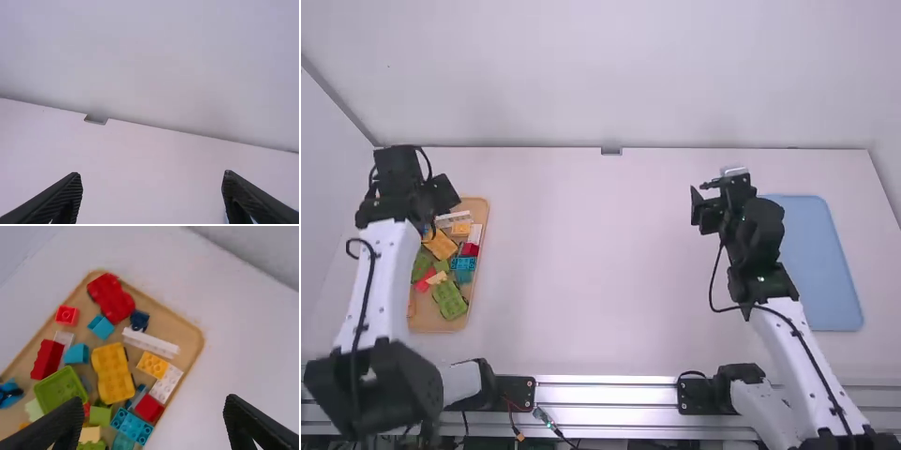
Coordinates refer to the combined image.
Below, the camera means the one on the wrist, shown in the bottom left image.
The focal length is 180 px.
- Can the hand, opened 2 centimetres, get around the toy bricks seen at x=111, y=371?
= No.
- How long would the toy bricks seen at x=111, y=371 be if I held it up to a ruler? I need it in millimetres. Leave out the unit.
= 98
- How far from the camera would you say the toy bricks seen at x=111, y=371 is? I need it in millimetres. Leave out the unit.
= 310
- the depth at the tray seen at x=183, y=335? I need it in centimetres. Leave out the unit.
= 35.2
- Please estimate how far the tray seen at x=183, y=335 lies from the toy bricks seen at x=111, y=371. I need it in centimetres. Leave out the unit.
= 14.8
